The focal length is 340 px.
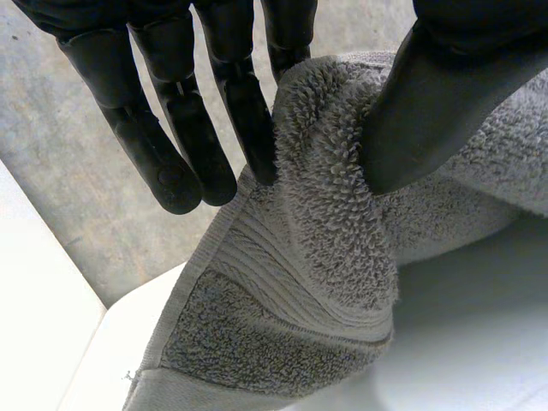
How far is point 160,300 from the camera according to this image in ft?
1.768

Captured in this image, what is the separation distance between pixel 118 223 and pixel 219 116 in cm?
27.7

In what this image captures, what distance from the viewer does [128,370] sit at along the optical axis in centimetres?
38.3

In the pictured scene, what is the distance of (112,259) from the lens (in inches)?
25.13

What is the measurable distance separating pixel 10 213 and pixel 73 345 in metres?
0.224

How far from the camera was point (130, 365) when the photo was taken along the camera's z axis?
1.286 feet

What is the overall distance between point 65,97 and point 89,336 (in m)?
0.401

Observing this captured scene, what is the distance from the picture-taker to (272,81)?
647 millimetres

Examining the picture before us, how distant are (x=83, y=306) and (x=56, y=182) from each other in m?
0.222

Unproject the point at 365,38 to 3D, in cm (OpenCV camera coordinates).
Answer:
(18.3, -34.4, 67.8)

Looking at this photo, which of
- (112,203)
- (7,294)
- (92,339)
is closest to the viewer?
(7,294)

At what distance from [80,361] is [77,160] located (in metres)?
0.335

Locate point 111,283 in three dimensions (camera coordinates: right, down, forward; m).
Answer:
(-0.315, 0.146, 0.645)

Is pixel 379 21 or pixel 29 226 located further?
pixel 379 21

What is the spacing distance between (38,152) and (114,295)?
29.2 cm

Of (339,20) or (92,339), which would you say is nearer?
(92,339)

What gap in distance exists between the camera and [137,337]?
0.454 m

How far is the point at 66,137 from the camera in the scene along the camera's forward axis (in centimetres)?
58.3

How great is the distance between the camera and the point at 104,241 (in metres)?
0.629

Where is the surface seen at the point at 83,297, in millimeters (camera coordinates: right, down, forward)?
(-330, 154, 576)

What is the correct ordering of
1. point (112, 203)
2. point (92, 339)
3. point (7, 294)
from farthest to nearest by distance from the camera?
point (112, 203), point (92, 339), point (7, 294)

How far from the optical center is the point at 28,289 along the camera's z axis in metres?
0.456

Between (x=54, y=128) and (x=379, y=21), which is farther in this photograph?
(x=379, y=21)
